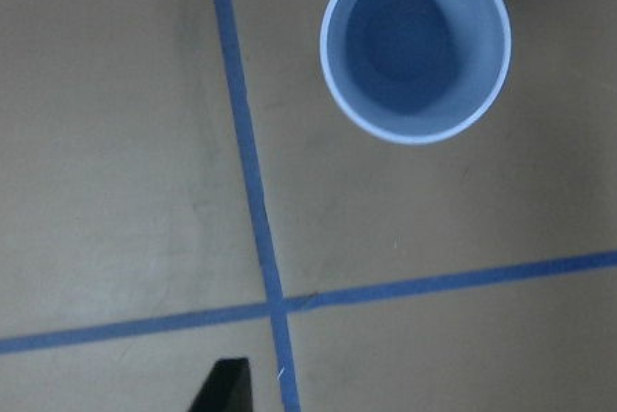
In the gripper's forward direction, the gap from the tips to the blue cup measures 212 mm.
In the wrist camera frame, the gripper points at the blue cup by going up.
